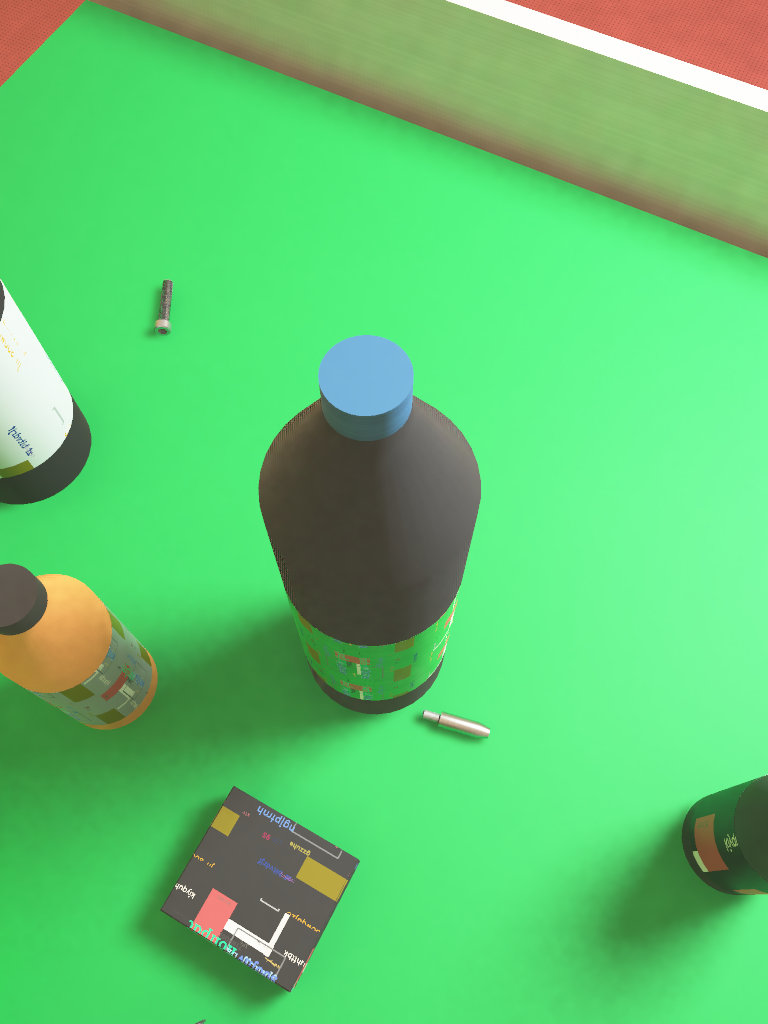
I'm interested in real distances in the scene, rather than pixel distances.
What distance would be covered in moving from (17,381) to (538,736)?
14.65 inches

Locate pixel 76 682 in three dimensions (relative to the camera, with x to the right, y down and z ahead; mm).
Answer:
(-155, 86, 444)

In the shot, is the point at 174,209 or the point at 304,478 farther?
the point at 174,209

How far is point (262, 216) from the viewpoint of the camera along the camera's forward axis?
703 mm

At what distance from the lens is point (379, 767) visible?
528 mm

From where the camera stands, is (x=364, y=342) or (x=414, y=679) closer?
(x=364, y=342)

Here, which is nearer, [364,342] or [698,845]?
[364,342]

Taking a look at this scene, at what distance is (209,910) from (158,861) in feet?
0.170

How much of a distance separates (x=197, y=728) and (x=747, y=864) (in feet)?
1.029

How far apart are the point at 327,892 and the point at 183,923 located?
7.8 cm

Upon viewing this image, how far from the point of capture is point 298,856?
0.483 m

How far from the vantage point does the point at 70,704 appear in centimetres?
47.0

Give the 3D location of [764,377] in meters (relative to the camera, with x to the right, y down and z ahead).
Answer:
(0.277, -0.098, 0.641)

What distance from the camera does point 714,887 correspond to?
0.497 metres

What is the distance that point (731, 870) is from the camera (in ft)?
1.483

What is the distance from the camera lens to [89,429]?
0.622 m

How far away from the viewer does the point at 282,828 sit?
48.9 centimetres
